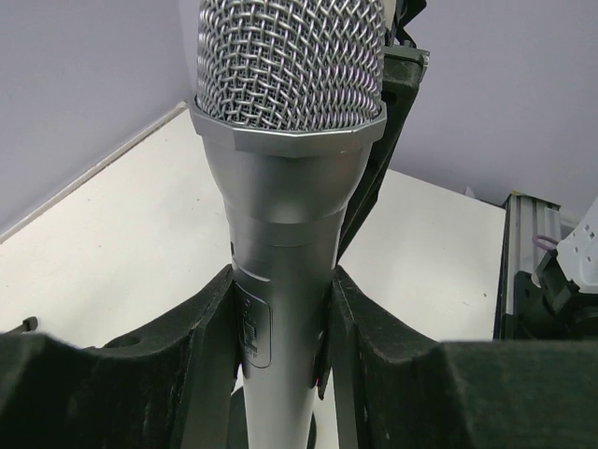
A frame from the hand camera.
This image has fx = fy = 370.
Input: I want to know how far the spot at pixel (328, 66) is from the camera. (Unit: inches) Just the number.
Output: 3.1
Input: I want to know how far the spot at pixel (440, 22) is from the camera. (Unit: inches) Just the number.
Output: 22.9
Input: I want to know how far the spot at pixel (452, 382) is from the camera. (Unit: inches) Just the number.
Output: 1.4
